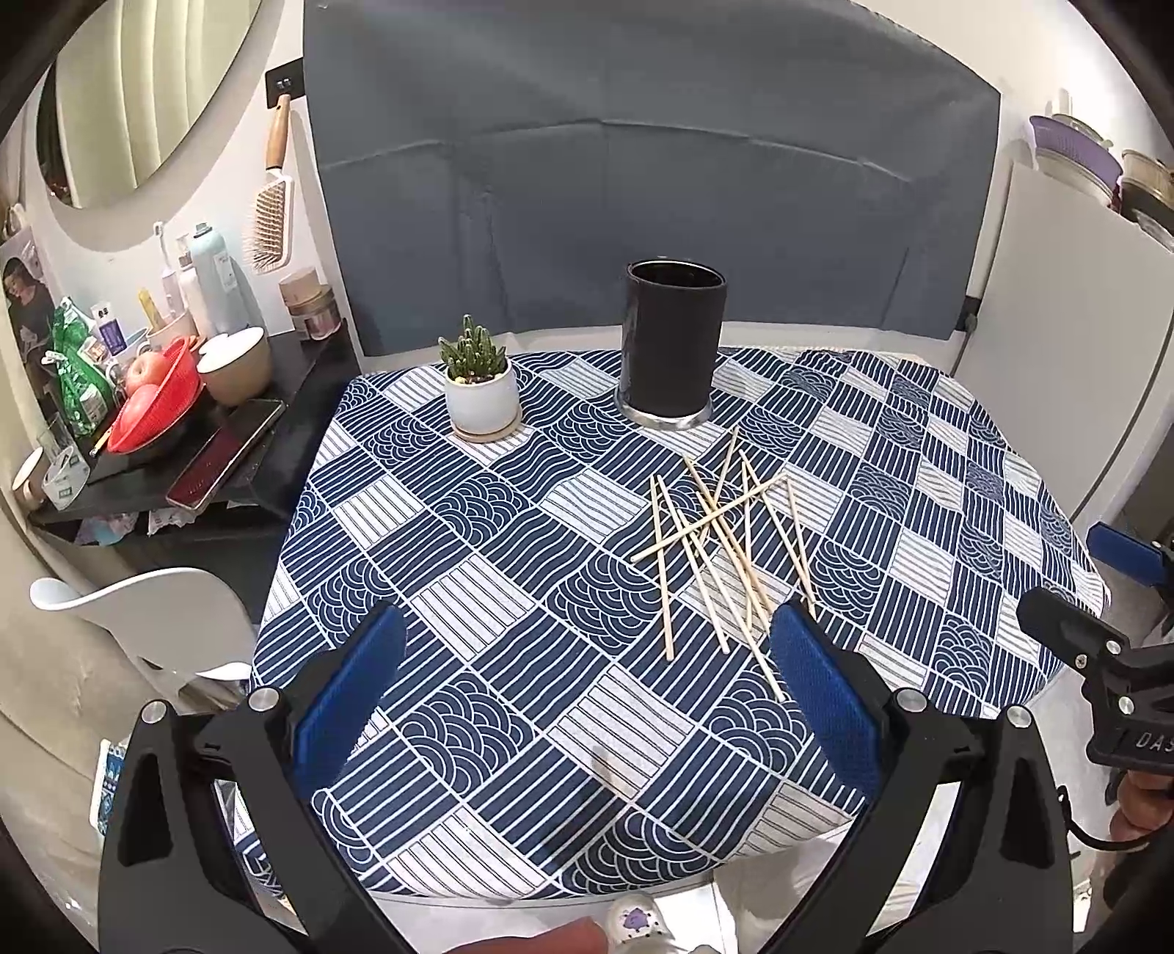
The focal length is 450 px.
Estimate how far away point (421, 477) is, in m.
0.441
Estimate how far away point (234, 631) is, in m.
0.413
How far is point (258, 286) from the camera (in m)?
0.511
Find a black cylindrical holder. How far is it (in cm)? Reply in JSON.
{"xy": [674, 312], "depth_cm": 40.7}
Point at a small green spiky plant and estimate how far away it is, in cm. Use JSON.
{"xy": [470, 359], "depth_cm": 42.7}
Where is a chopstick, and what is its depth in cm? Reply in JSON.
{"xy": [670, 505], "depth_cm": 40.8}
